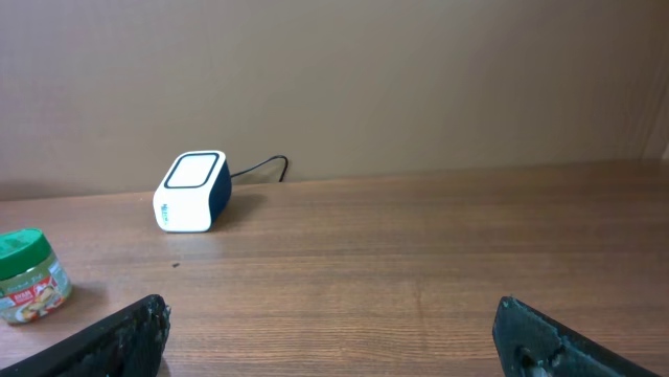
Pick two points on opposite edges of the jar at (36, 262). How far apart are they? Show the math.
Actual size ≈ 9.4 cm
Edge pixels: (36, 229), (36, 317)
Size in pixels = 317 − 229 = 88 px
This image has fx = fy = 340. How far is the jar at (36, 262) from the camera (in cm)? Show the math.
Distance = focal length × actual size / size in pixels = 340 × 9.4 / 88 = 36.3 cm
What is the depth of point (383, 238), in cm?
45.5
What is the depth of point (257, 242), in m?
0.470
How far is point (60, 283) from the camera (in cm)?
38.1
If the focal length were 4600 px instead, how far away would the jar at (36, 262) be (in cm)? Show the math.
Distance = focal length × actual size / size in pixels = 4600 × 9.4 / 88 = 491.4 cm
